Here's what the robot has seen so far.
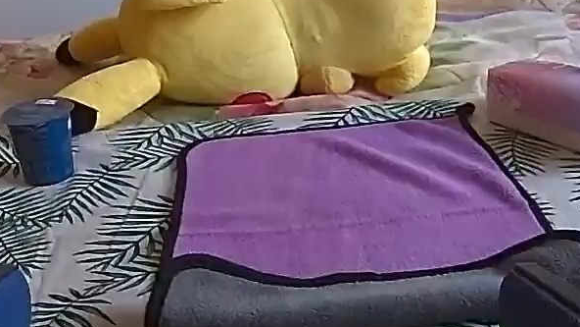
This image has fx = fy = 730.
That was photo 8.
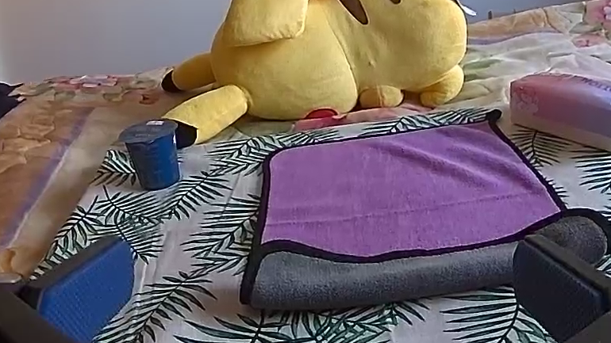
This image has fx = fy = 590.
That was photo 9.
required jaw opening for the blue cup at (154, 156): 2.2 inches
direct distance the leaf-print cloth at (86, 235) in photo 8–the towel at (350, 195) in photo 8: 8.6 inches
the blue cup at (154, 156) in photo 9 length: 3.3 inches
